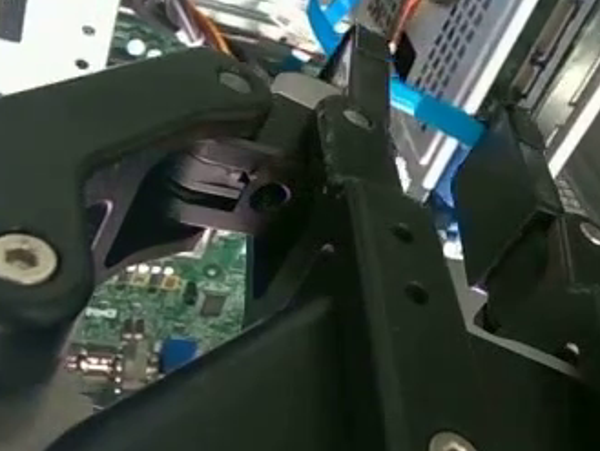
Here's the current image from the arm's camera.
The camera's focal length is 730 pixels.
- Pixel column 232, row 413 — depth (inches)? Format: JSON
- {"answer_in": 2.8}
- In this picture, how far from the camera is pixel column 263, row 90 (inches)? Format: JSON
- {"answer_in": 4.7}
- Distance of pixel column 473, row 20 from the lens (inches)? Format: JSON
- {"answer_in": 9.7}
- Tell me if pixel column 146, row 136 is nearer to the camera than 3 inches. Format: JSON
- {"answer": false}
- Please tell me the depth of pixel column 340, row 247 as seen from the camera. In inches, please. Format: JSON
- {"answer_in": 3.7}
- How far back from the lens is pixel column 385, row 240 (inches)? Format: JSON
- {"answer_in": 3.5}
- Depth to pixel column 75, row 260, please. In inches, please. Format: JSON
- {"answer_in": 3.0}
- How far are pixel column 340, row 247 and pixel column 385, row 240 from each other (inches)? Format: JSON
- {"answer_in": 0.3}
